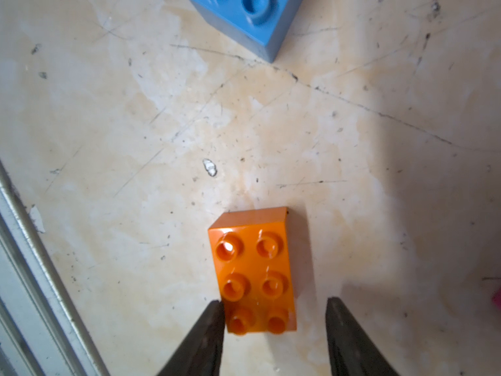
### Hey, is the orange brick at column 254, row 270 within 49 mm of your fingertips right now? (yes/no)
Yes.

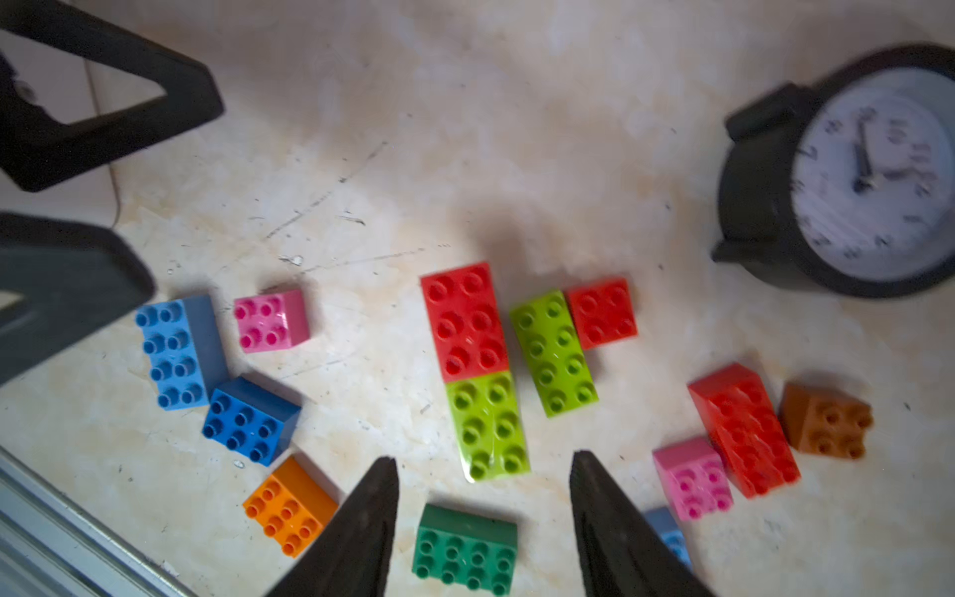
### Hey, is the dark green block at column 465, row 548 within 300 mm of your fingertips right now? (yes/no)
Yes.

